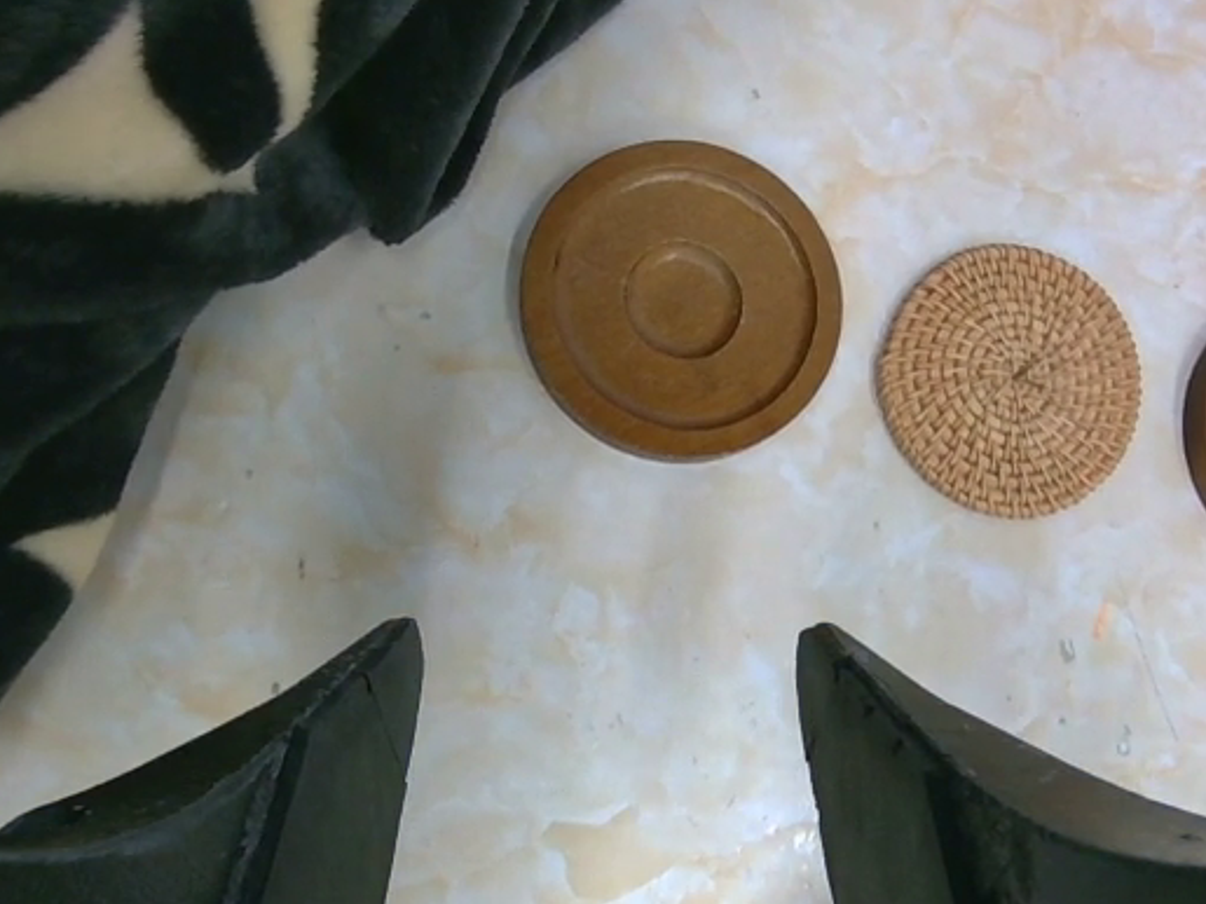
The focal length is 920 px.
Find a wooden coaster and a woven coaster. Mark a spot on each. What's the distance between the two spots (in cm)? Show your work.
Wooden coaster: pixel (677, 282), depth ≈ 31.0 cm
Woven coaster: pixel (1010, 359), depth ≈ 32.5 cm
Difference in the image plane ≈ 12.2 cm
Depth difference = 32.5 − 31.0 = 1.5 cm
Straight-line distance = √(difference in the image plane² + depth difference²) = √(12.2² + 1.5²) = 12.3 cm
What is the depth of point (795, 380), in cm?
30.7
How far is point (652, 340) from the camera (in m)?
0.306
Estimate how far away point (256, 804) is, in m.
0.082
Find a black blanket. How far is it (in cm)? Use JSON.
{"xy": [90, 148], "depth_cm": 15.1}
